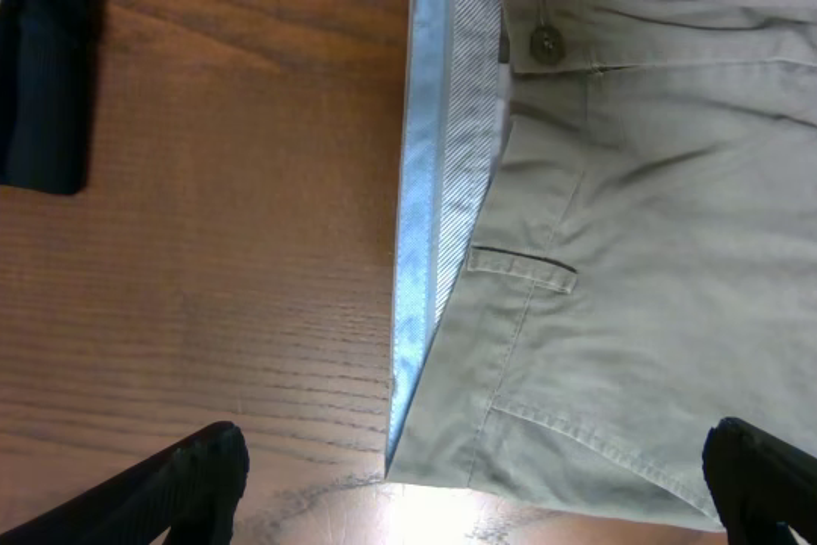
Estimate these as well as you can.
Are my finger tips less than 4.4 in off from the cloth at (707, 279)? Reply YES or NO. NO
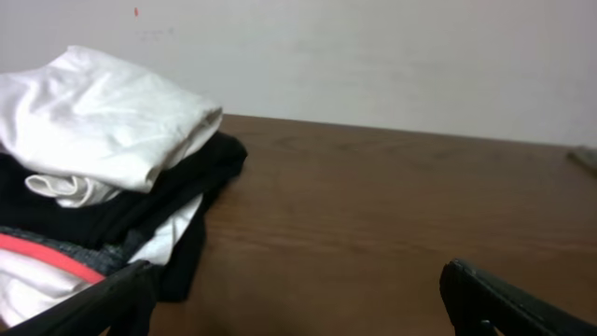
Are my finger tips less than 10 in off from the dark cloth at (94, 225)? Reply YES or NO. YES
